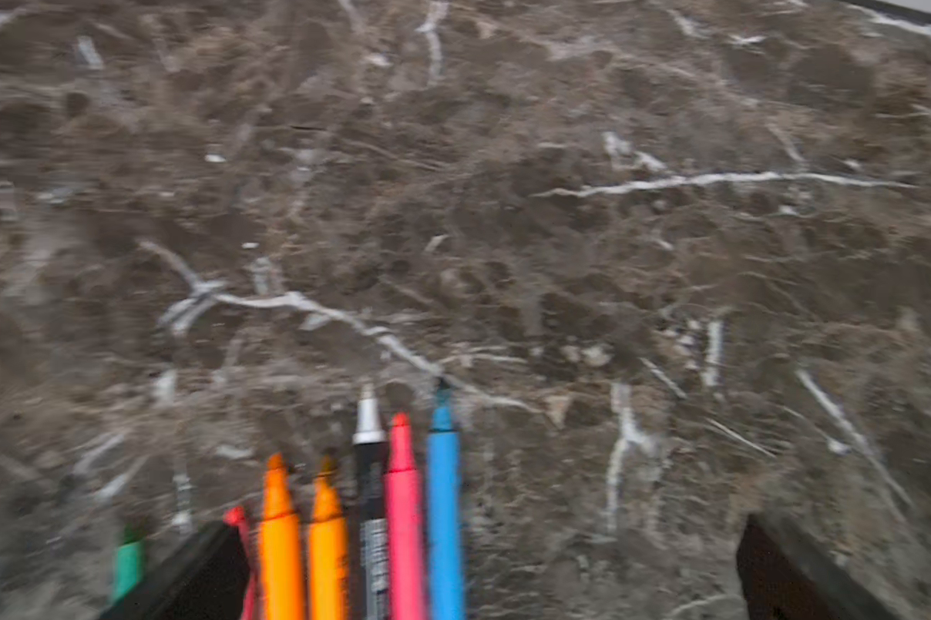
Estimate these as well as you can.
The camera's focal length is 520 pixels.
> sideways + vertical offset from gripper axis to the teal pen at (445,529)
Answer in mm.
left: 22 millimeters and down: 123 millimeters
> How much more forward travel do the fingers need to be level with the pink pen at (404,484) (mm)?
108 millimeters
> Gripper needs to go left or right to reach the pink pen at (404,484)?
left
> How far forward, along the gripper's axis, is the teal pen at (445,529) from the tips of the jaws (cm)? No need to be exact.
10 centimeters
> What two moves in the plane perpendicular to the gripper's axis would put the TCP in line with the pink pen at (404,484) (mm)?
left: 42 millimeters and down: 110 millimeters
